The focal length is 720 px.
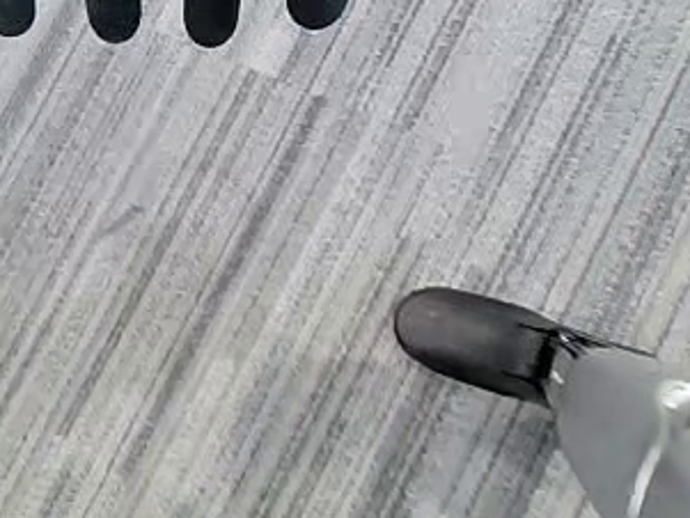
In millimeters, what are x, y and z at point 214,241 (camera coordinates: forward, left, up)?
(640, 114, 15)

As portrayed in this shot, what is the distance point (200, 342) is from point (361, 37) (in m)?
0.305

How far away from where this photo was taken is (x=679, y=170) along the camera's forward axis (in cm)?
64.3

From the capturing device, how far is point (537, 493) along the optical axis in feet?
2.035

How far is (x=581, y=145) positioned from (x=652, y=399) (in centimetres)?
34.4

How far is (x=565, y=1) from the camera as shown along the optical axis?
2.151 ft

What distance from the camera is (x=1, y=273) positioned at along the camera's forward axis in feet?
2.117

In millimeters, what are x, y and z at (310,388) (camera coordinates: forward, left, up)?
(629, 30, -108)

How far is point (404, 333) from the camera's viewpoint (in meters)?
0.612

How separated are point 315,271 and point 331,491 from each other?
0.177 metres

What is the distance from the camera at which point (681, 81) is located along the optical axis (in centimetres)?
64.8

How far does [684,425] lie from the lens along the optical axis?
311 millimetres

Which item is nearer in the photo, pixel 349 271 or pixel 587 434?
pixel 587 434

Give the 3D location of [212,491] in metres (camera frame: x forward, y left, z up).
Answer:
(0.620, 0.112, -0.195)

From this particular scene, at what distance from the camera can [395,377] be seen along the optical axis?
0.629 metres

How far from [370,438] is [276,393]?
0.268 ft

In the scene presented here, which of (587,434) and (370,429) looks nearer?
(587,434)

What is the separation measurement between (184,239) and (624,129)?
0.366 m

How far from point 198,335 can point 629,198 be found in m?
0.360

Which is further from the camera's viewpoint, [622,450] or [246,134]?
[246,134]

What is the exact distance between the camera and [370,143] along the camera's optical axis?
0.647 metres
